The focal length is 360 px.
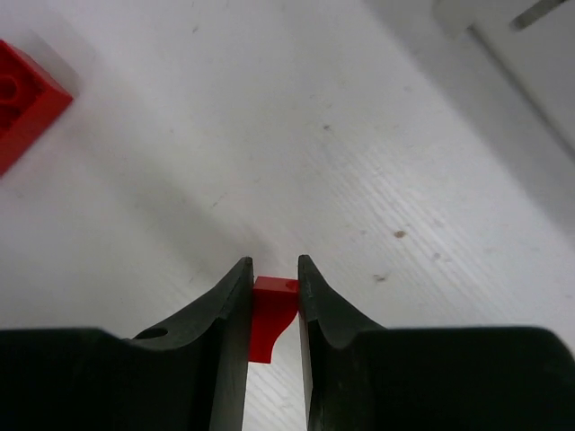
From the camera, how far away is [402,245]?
0.20 meters

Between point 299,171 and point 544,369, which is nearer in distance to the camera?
point 544,369

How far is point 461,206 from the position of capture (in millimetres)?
196

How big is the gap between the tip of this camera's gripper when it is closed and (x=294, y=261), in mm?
45

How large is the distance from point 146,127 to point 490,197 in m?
0.19

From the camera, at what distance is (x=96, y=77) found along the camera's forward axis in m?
0.18

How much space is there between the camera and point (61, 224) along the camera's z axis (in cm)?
18.6

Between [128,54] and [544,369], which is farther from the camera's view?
[128,54]

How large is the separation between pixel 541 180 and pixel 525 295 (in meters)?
0.07

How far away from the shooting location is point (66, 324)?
190 millimetres

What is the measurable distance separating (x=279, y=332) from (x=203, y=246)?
74 millimetres

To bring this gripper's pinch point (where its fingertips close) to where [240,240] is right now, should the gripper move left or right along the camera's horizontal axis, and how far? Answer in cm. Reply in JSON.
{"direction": "left", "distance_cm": 2.1}

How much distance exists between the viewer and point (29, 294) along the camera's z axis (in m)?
0.19

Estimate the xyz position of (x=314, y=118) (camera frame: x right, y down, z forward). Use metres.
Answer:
(0.014, -0.053, 0.189)

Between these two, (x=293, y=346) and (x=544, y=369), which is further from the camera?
(x=293, y=346)

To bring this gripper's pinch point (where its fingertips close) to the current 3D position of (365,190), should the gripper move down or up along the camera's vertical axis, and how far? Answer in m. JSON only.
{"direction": "up", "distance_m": 0.034}

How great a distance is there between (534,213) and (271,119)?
0.16 metres

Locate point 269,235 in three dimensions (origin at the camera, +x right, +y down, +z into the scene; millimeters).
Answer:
(-11, 10, 192)

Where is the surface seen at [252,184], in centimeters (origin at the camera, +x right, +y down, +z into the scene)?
(-2.0, -1.8, 18.9)

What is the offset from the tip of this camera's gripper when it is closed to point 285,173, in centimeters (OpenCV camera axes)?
(0.3, -4.3, 4.1)

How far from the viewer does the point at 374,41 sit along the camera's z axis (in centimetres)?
18.7

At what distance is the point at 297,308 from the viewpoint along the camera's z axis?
13.4 cm

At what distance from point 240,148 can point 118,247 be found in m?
0.08

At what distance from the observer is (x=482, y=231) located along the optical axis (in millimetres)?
198
